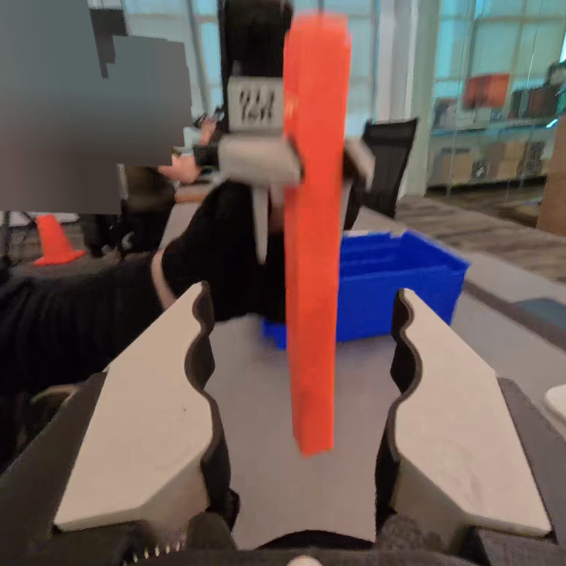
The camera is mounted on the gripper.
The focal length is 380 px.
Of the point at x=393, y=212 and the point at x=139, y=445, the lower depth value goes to the point at x=139, y=445.
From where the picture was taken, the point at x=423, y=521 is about 62 millimeters away.
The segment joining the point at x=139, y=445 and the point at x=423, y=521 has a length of 55 millimeters.
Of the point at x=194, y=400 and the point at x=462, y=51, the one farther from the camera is the point at x=462, y=51.
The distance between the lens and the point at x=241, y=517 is 287 millimeters.
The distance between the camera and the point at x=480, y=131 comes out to 5036 millimeters.
